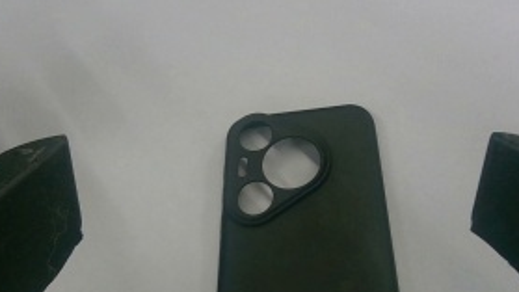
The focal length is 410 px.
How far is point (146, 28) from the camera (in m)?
0.30
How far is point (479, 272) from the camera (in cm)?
16.5
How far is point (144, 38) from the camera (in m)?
0.30
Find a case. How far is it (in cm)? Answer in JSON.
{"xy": [309, 276], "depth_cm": 17.3}
